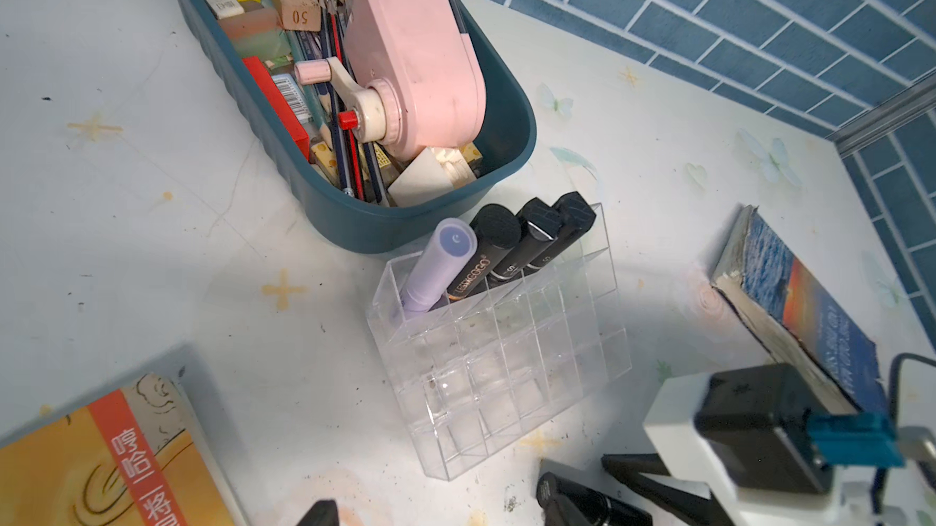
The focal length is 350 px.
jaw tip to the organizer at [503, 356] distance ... 152 mm
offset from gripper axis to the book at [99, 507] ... 133 mm to the left / 40 mm down
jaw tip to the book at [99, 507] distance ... 142 mm
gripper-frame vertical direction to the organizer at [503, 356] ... down
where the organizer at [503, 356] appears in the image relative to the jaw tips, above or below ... above
